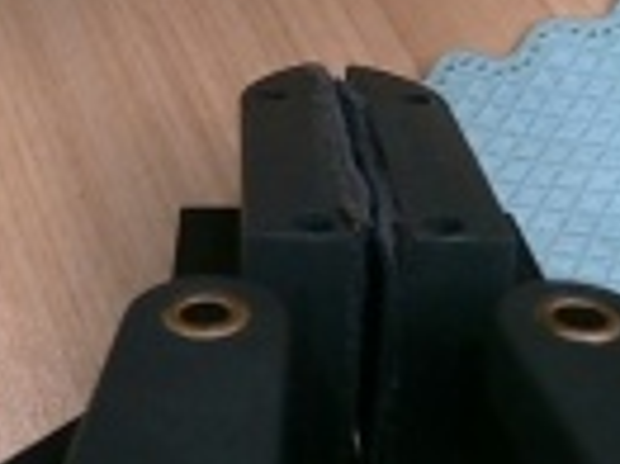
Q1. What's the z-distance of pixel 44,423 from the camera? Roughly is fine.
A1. ~0.10 m

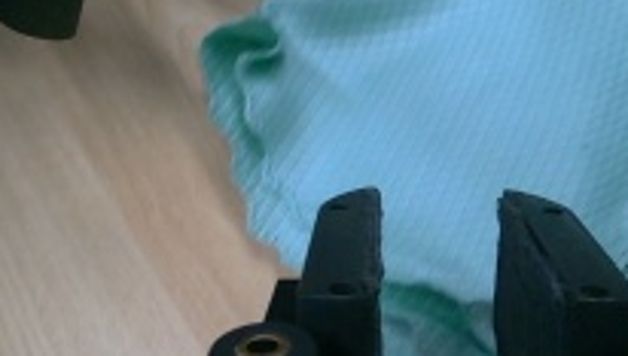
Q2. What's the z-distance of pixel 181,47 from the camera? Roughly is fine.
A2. ~0.21 m

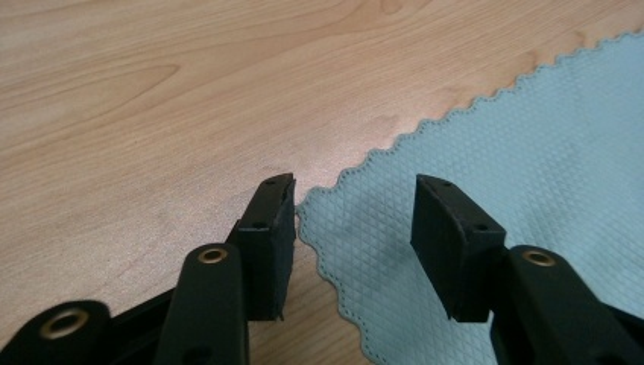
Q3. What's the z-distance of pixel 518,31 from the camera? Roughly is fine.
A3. ~0.16 m

